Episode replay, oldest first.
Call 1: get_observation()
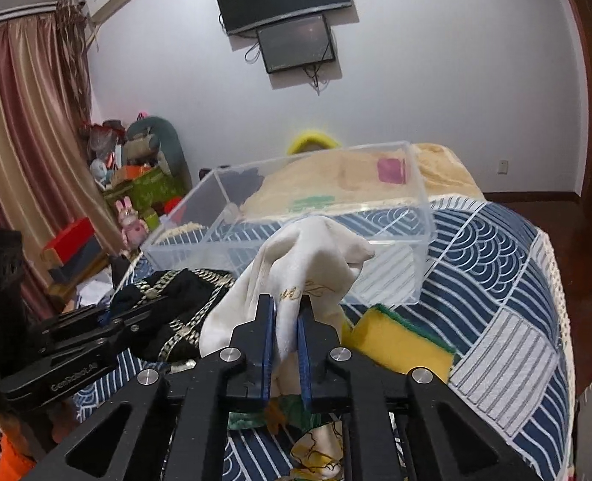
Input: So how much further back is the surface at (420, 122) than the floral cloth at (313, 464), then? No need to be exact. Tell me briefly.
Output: About 1196 mm further away.
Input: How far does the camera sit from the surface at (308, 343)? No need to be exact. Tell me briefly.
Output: Approximately 87 mm.
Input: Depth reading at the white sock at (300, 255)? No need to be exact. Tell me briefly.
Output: About 117 mm.
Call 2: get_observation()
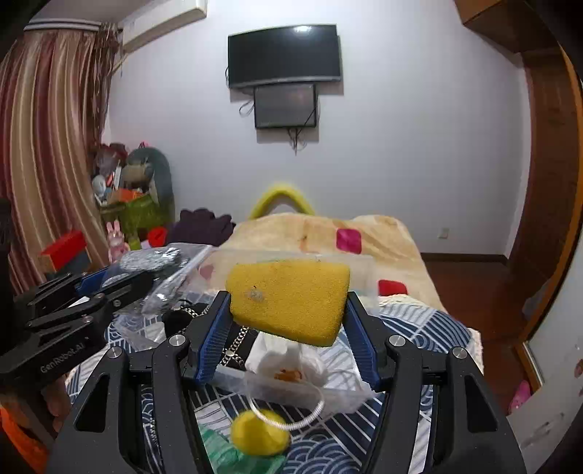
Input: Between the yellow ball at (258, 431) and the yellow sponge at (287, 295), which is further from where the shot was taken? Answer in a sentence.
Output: The farther one is the yellow ball.
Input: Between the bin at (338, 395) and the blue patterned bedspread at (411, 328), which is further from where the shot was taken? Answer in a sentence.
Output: It's the blue patterned bedspread.
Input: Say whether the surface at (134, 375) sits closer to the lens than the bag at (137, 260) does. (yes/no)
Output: yes
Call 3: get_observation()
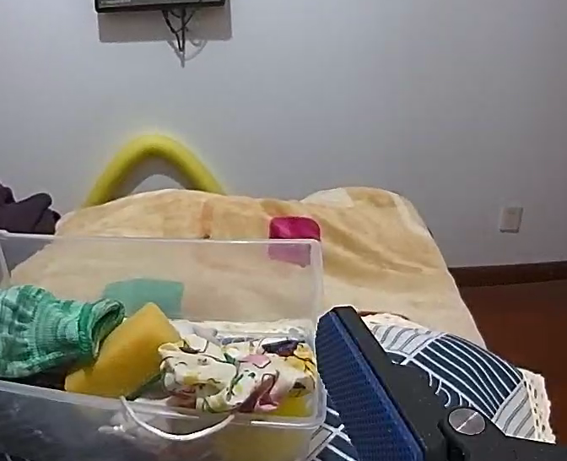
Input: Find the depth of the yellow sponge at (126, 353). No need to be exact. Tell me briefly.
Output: Estimated at 255 mm.
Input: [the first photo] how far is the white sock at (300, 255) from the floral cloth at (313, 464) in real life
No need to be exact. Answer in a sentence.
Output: I'd say 120 mm.
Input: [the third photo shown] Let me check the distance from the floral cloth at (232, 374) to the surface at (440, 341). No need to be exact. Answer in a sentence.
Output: I get 187 mm.
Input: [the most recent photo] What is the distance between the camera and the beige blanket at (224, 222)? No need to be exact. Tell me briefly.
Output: 853 mm from the camera.
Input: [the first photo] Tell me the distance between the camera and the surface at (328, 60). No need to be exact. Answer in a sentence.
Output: It's 1172 mm away.
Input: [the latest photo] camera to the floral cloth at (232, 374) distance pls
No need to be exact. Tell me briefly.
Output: 228 mm, roughly.
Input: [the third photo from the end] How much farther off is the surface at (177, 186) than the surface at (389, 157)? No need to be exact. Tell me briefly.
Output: 1418 mm, approximately.
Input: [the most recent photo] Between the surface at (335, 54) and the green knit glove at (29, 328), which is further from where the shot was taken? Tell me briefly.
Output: the surface at (335, 54)
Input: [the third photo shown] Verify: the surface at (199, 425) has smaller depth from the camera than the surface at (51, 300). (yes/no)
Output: yes
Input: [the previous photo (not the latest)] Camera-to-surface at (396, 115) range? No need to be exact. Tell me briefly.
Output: 1160 mm or so.
